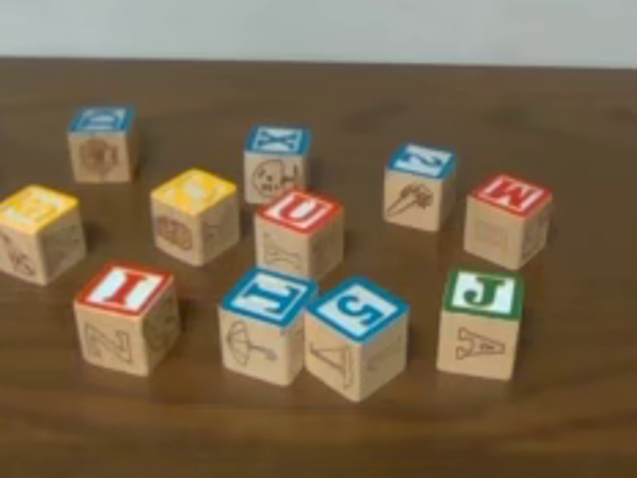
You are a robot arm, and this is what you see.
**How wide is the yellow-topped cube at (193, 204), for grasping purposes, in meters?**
The width of the yellow-topped cube at (193, 204) is 0.039 m.

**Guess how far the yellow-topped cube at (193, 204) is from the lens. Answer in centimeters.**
In camera coordinates, the yellow-topped cube at (193, 204) has a depth of 40.0 cm.

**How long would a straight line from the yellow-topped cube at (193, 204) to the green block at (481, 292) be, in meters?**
The vector from the yellow-topped cube at (193, 204) to the green block at (481, 292) has a length of 0.137 m.

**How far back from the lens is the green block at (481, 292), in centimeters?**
Seen from the camera, the green block at (481, 292) lies at a depth of 34.7 cm.

